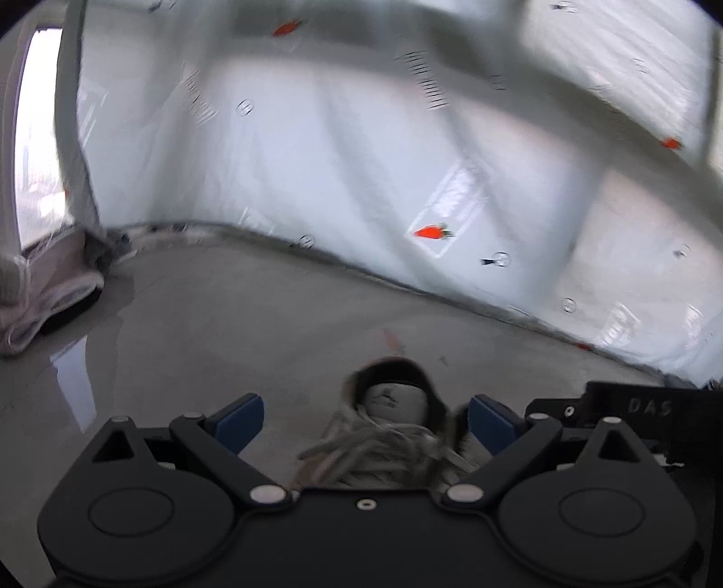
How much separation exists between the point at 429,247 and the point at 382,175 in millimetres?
162

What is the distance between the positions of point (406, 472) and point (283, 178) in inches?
22.88

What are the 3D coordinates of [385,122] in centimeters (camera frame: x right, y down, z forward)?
(3.0, -33.3, 52.7)

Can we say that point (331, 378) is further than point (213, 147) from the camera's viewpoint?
No

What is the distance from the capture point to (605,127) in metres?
0.45

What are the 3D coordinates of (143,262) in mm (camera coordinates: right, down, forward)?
(-422, -93, 526)

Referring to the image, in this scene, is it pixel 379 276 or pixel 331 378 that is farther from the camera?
pixel 379 276

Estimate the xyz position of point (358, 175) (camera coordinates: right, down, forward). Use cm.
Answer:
(-1.8, -25.1, 58.7)

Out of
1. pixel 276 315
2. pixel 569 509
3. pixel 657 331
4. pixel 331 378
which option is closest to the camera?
pixel 569 509

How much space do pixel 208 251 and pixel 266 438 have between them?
0.46 m

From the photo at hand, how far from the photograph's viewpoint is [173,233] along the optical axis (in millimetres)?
644

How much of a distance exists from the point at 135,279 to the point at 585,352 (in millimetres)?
931

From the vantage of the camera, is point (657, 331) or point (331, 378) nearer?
point (331, 378)

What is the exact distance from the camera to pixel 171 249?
59.7 cm

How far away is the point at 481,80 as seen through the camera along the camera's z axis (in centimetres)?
46.2

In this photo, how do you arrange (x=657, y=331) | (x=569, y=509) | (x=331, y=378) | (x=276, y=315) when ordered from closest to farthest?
1. (x=569, y=509)
2. (x=331, y=378)
3. (x=276, y=315)
4. (x=657, y=331)

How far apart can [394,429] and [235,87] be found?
2.221 feet

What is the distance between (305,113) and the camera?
54.5 centimetres

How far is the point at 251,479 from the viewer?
64mm

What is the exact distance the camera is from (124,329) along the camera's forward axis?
1.209 ft

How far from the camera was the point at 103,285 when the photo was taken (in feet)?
1.28

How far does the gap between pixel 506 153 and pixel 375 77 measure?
268 mm

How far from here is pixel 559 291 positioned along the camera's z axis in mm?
610
